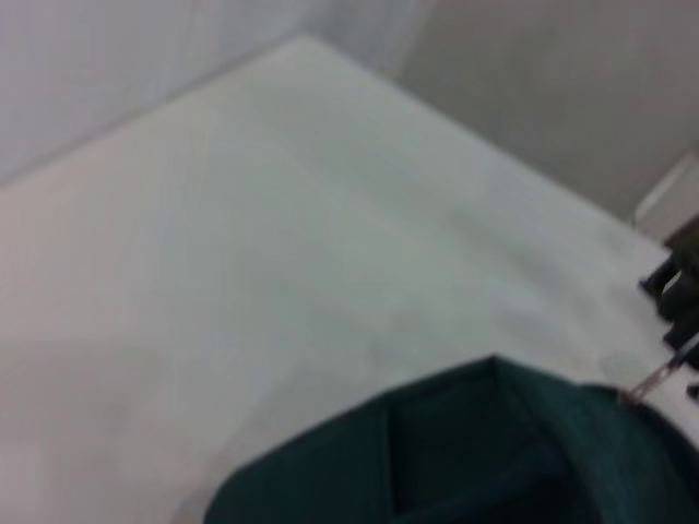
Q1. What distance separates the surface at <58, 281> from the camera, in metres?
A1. The camera is 0.393 m from the surface at <58, 281>.

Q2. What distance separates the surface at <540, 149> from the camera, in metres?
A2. The camera is 1.567 m from the surface at <540, 149>.

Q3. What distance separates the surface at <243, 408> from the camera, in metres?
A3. The camera is 0.385 m from the surface at <243, 408>.

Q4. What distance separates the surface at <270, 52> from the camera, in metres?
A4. The camera is 0.680 m from the surface at <270, 52>.

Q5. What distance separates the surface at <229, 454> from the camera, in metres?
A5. The camera is 0.362 m from the surface at <229, 454>.

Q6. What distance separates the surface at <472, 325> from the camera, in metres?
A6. The camera is 0.521 m from the surface at <472, 325>.

